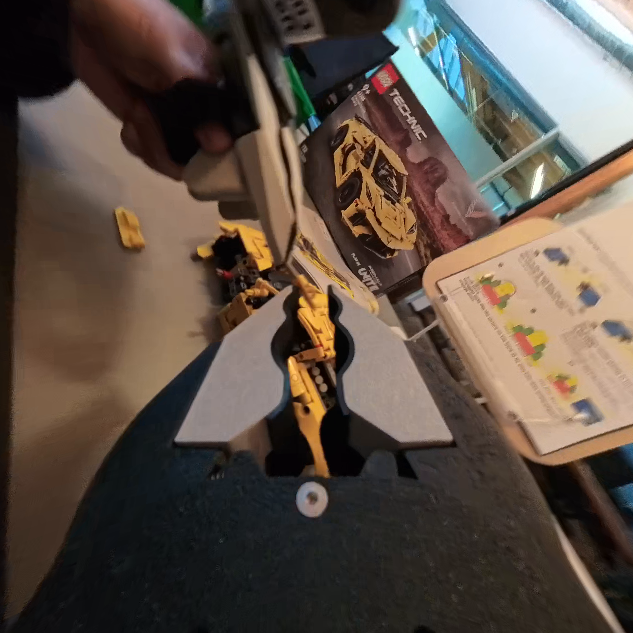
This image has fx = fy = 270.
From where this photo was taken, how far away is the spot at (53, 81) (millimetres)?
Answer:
167 millimetres.
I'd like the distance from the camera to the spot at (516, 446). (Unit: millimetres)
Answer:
372 millimetres.
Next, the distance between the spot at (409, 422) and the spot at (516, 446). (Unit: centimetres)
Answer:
42.7 centimetres.
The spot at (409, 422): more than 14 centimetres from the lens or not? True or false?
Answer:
False.
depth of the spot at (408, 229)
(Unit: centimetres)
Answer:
50.8 centimetres.
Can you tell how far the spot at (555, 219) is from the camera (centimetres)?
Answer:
313.8 centimetres.
